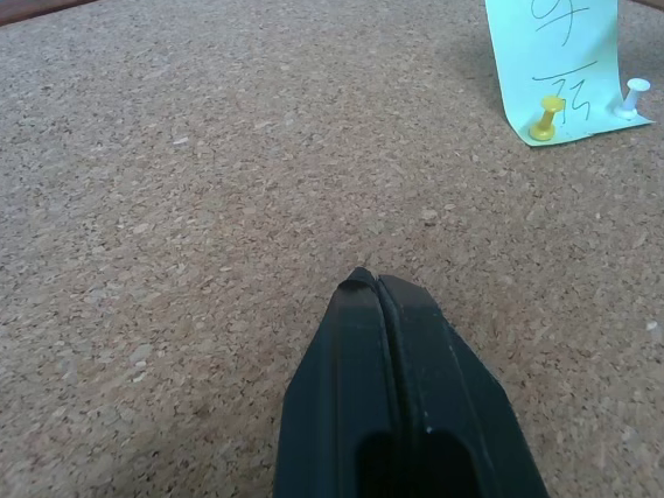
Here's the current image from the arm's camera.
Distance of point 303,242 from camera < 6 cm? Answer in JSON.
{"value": false}
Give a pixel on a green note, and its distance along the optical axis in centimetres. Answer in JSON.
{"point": [554, 39], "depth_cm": 15.1}
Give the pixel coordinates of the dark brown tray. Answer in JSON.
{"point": null}
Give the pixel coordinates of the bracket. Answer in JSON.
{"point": null}
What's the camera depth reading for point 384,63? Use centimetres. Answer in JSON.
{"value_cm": 17.2}
